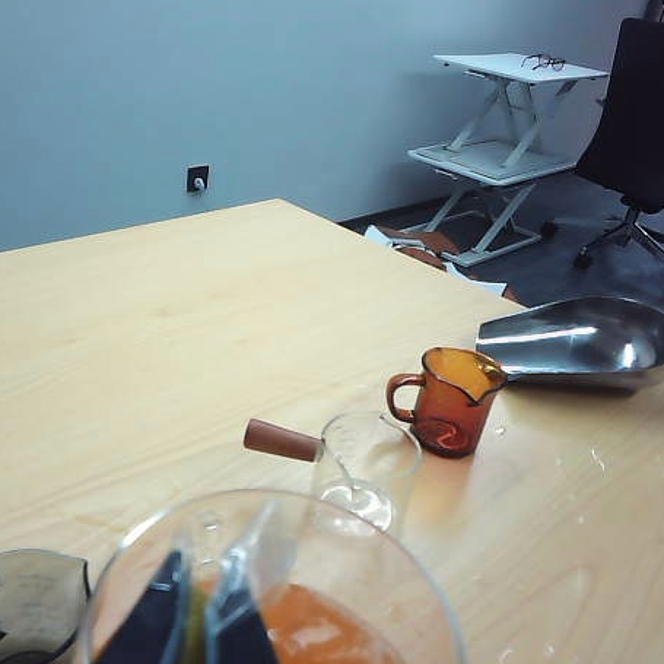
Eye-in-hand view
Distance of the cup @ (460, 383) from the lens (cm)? I'd say 46.0 cm.
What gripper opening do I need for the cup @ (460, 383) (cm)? 6.6 cm wide.
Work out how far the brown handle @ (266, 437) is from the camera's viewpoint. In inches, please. 15.9 in or so.
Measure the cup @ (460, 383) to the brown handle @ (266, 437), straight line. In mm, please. 148 mm or so.
